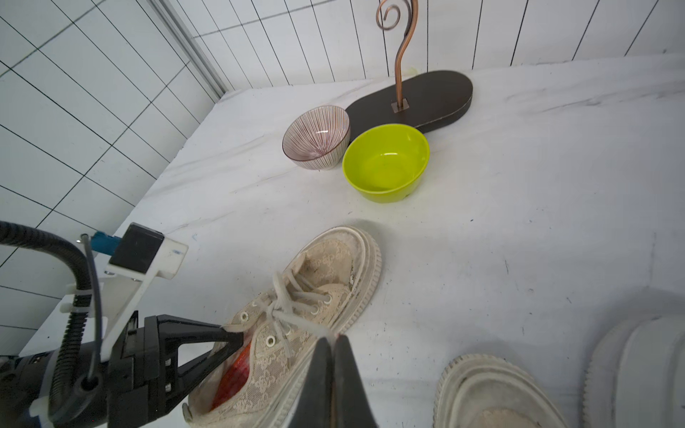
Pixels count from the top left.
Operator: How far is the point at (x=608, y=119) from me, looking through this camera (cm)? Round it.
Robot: 30
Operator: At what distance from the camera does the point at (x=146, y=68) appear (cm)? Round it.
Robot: 58
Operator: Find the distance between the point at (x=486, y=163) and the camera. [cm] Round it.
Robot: 32
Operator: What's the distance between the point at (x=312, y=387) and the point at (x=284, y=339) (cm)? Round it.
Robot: 18
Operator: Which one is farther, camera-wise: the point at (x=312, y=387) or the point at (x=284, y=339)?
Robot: point at (x=284, y=339)
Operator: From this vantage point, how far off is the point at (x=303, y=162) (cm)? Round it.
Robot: 37
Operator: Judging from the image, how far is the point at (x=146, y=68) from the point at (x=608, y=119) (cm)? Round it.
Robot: 88
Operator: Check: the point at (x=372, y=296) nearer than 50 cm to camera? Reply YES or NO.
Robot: YES
